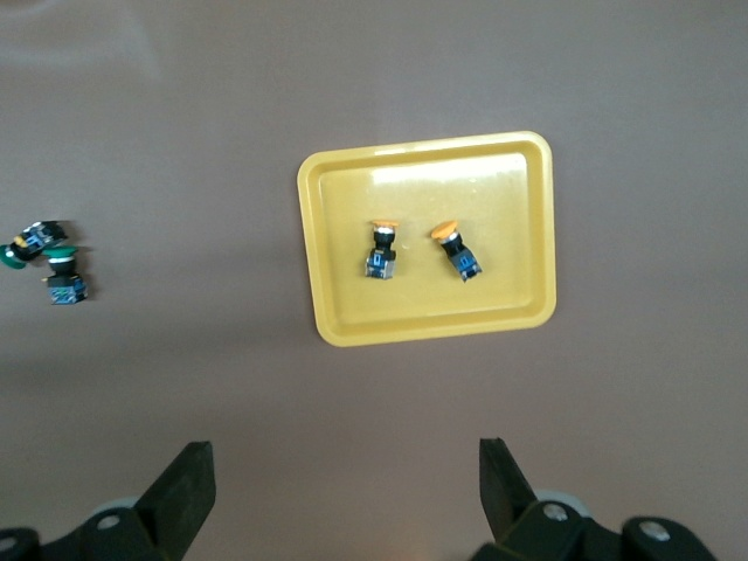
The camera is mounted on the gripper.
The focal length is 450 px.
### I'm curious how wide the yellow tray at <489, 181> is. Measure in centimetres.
Around 33.4 centimeters.

